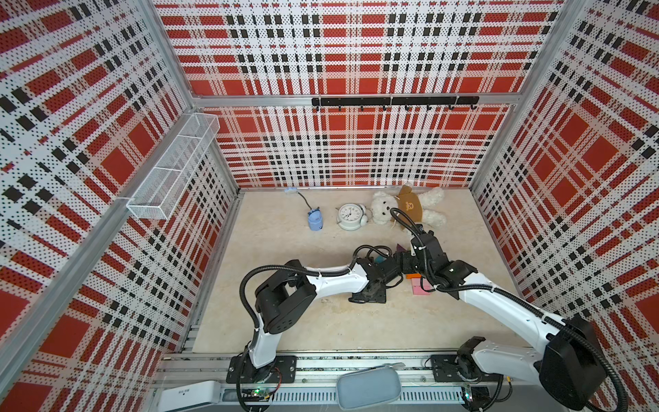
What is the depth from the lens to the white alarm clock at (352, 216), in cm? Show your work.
True span ≈ 13.0 cm
Edges: (337, 216), (367, 216)
Apparent span = 367 - 337 = 30 px
Focal length ≈ 250 px
Depth = focal length * true span / apparent span = 250 * 13.0 / 30 = 108.3 cm
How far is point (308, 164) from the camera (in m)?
1.186
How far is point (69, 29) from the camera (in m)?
0.524
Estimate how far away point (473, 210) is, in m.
1.160
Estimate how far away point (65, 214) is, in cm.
51.3
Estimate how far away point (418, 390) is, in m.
0.719
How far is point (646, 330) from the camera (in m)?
0.560
